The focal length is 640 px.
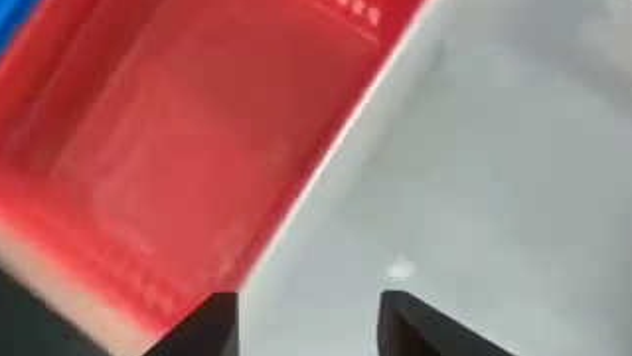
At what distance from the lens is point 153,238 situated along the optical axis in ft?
0.914

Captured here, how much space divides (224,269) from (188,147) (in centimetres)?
5.9

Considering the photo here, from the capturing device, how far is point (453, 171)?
0.914 feet

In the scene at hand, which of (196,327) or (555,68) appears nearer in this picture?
(196,327)

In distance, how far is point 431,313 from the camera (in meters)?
0.095

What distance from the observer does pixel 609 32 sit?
10.83 inches

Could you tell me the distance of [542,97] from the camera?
0.281m

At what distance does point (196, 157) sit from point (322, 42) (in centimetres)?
7.6

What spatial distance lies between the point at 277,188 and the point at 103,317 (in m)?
0.095

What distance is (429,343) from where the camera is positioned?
0.270ft

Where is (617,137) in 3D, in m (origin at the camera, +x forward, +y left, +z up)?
(0.277, -0.123, 0.016)

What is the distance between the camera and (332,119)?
285 mm

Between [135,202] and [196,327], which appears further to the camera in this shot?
[135,202]

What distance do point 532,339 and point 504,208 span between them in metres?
0.054

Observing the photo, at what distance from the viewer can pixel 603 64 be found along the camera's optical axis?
0.278 metres

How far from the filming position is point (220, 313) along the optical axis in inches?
3.71

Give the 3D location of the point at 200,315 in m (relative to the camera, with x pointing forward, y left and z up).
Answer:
(0.093, 0.017, -0.020)

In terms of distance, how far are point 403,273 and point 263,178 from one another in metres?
0.073

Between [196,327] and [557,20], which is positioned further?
[557,20]

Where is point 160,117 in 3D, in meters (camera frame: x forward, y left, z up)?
(0.292, 0.071, 0.027)

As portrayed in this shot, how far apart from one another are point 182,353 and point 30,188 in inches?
9.06
